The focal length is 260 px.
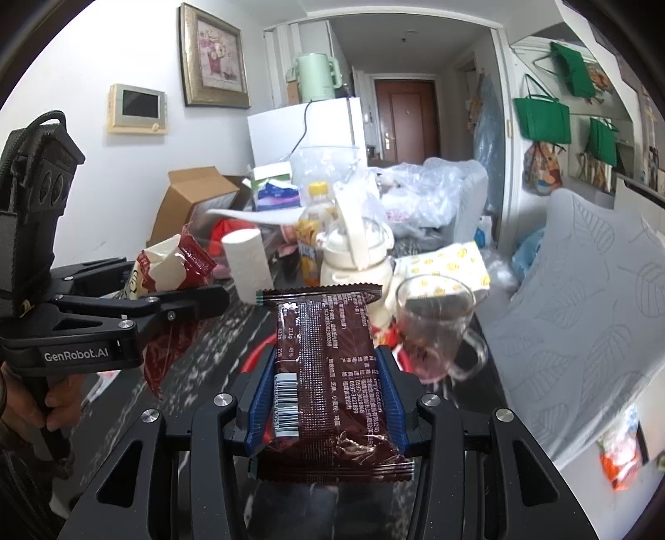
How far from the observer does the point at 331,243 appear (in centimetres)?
29.9

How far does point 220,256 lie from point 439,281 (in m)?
0.485

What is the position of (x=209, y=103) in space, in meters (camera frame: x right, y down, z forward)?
(-0.453, -0.698, 0.729)

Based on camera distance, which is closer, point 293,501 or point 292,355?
point 292,355

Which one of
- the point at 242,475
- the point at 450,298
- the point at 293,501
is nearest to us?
the point at 293,501

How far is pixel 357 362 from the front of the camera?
10.1 centimetres

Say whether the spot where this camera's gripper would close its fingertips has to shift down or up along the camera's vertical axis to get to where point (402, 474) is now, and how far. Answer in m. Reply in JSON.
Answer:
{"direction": "down", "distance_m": 0.043}

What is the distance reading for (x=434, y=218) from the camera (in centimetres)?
58.0

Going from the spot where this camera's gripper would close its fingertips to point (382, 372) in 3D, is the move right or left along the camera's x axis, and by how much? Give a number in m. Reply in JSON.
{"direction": "right", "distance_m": 0.020}

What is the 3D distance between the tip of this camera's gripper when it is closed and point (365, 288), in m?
0.039

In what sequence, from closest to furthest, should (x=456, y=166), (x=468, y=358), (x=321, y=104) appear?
(x=468, y=358)
(x=456, y=166)
(x=321, y=104)

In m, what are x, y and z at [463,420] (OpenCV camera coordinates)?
(0.045, 0.045, 0.067)

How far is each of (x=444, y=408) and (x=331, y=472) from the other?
4.8 cm

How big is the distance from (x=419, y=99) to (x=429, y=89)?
0.240 meters

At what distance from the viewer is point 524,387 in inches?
14.51

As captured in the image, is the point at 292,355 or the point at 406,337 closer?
the point at 292,355

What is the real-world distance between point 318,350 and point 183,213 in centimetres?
56.0

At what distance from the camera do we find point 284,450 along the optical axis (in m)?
0.081

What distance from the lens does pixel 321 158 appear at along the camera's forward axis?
0.674 m

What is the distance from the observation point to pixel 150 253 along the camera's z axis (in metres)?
0.121

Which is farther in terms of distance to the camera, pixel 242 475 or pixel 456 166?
pixel 456 166

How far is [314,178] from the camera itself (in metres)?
0.704

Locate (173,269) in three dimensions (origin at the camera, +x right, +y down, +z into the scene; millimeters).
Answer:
(-82, -8, 118)

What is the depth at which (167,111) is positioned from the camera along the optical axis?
1.805 ft

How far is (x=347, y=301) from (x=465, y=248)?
1.229 feet

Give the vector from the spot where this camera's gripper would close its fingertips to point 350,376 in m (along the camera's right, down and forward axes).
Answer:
(0.008, 0.000, -0.032)

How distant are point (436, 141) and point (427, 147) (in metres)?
0.176
